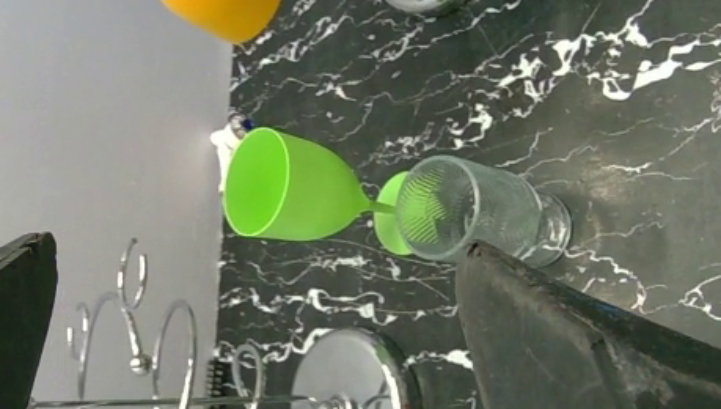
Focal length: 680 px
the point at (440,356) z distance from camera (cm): 56.9
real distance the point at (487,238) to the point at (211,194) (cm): 48.4
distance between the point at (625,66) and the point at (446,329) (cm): 23.9
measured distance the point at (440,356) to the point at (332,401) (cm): 11.1
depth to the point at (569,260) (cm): 50.3
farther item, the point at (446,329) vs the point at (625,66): point at (446,329)
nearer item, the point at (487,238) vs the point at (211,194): point at (487,238)
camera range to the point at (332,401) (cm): 61.1
